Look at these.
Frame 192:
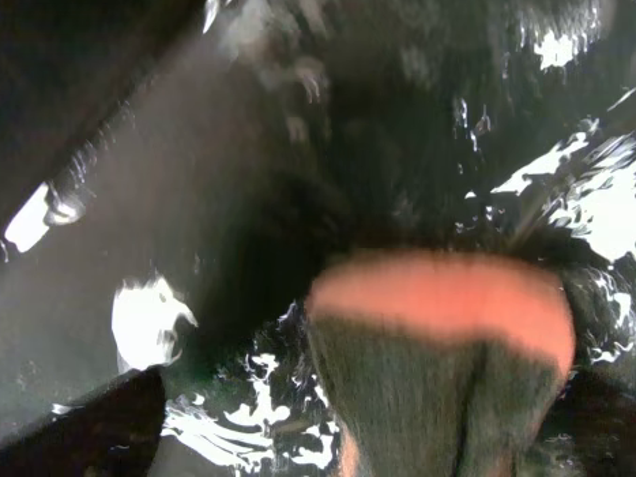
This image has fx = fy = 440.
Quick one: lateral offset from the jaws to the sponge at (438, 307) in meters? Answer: right: 0.013
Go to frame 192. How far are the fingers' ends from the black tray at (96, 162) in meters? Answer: 0.073
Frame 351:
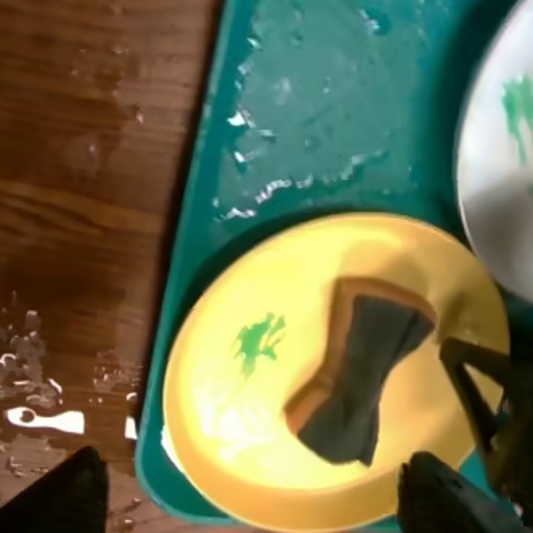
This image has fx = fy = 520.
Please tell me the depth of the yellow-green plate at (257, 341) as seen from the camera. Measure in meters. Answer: 0.270
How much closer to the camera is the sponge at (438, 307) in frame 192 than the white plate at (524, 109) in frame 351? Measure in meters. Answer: 0.171
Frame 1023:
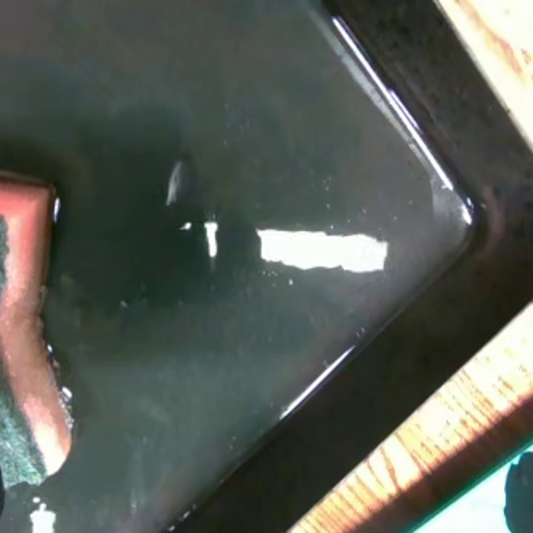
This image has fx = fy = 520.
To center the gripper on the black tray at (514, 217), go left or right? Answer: right
